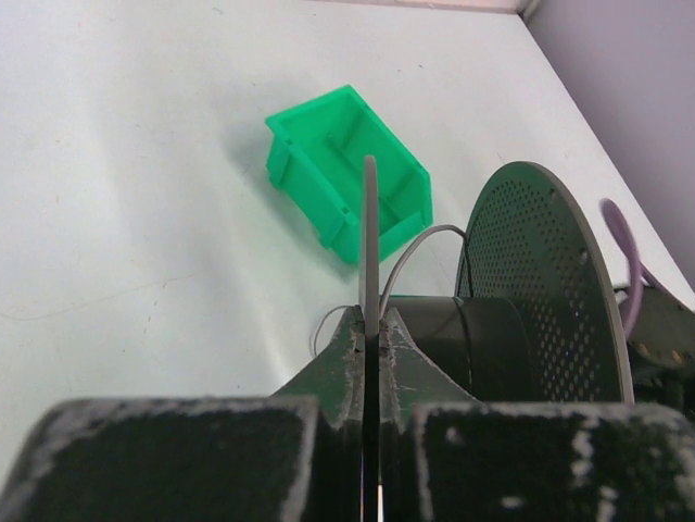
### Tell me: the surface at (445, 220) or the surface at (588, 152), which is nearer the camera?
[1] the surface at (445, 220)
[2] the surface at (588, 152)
[1] the surface at (445, 220)

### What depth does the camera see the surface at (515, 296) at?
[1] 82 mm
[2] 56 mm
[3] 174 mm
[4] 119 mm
[3] 174 mm

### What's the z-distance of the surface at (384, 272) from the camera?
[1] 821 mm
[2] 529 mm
[2] 529 mm

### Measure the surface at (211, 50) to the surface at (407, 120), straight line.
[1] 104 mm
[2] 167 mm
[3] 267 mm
[3] 267 mm

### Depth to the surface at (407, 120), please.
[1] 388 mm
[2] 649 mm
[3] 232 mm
[2] 649 mm

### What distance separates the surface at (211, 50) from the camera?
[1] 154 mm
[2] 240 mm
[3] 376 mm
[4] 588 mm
[4] 588 mm

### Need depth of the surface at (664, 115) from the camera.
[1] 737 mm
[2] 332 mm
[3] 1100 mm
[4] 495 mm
[1] 737 mm

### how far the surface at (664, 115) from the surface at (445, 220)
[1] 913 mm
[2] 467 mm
[2] 467 mm

